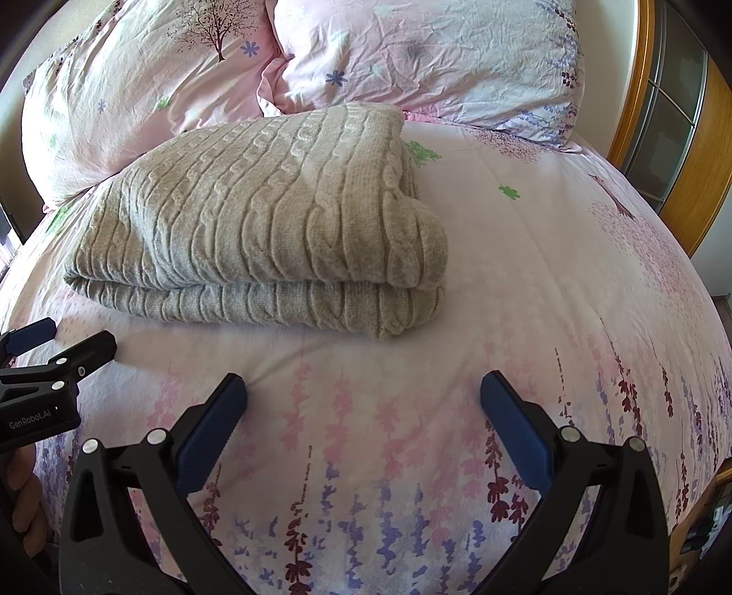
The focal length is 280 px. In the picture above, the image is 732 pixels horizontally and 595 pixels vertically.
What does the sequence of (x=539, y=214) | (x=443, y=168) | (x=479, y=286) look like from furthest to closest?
(x=443, y=168), (x=539, y=214), (x=479, y=286)

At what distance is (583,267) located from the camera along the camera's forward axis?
157mm

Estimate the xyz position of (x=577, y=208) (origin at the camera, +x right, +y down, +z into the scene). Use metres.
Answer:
(0.206, -0.088, 0.207)

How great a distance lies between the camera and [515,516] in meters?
0.075

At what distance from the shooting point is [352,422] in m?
0.103

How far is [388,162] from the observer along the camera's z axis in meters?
0.106

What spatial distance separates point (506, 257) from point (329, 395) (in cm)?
13.0

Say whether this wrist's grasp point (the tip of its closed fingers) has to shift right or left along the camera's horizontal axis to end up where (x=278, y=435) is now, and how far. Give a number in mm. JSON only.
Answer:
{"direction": "left", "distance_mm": 35}

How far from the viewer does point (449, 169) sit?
0.226 meters

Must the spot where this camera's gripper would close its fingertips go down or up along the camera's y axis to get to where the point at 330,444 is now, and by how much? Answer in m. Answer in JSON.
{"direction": "down", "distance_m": 0.019}

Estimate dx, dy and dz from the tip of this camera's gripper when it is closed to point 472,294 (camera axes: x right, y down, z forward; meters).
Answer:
(0.055, -0.039, 0.011)

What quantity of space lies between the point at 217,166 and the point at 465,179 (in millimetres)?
192

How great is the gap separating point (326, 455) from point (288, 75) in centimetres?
38.0

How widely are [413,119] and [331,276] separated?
309 mm

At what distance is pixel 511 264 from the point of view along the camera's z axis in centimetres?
15.5

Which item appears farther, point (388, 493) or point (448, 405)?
point (448, 405)

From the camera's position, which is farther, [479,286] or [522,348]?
[479,286]

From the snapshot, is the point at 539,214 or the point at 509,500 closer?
the point at 509,500

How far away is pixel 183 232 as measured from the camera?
0.327 ft

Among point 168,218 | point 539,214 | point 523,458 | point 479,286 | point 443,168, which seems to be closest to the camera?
point 523,458

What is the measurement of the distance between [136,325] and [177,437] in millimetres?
107

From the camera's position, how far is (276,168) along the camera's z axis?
11.5 centimetres

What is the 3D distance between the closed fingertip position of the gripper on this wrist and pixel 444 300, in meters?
0.054

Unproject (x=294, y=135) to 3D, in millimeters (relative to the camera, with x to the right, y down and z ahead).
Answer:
(-41, -96, 142)

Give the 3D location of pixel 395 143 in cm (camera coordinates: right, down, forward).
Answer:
(1.4, -7.7, 12.2)

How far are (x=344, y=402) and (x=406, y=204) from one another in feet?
0.260

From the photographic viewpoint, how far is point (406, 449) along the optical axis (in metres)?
0.096
